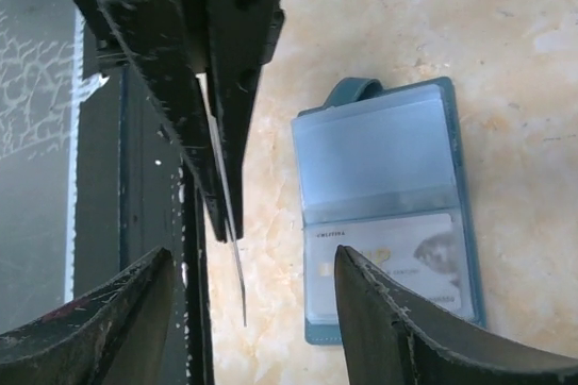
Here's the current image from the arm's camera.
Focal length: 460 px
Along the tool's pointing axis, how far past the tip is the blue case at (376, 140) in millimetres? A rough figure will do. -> 126 mm
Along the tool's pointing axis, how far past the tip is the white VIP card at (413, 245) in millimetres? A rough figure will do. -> 67 mm
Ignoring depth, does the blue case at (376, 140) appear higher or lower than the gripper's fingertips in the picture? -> higher
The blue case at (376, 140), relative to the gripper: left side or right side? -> right
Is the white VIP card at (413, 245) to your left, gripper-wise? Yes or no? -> no
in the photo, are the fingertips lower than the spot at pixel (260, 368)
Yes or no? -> no
